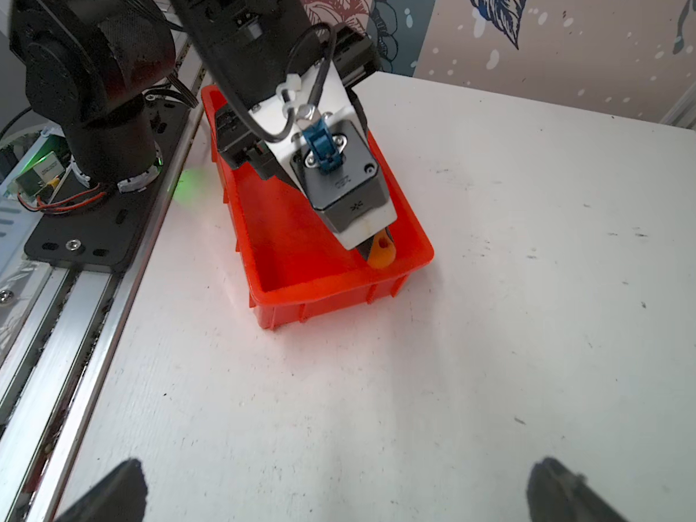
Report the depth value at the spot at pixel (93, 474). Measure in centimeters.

Around 21.9 centimetres.

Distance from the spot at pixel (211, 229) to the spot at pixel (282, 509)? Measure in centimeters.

Straight line: 20.6 centimetres.

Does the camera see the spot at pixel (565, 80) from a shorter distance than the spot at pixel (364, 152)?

no

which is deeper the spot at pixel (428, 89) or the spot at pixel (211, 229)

The spot at pixel (428, 89) is deeper.

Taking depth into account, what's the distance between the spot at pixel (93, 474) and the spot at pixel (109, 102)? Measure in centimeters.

It comes to 20.8 centimetres.

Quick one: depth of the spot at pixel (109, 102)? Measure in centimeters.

Around 24.0 centimetres.

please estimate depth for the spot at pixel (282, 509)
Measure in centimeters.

Depth: 22.7 centimetres.

